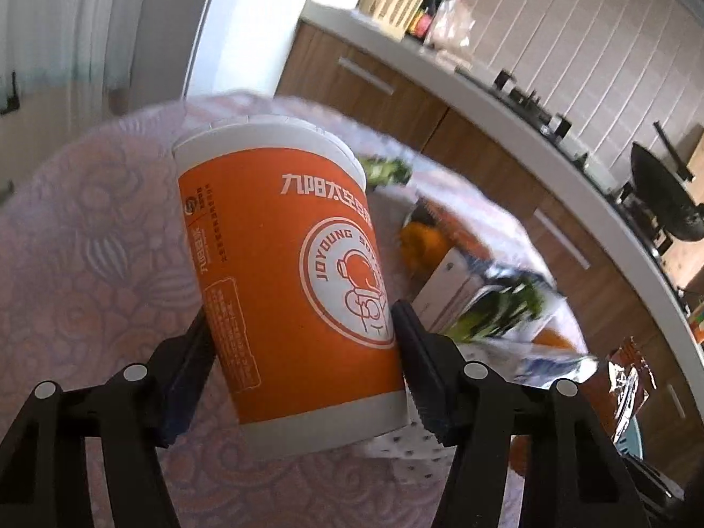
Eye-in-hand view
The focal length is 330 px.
The orange paper cup is roughly six centimetres across.
Comparing how far the orange paper cup and the patterned table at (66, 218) are from the camera, the farther is the patterned table.
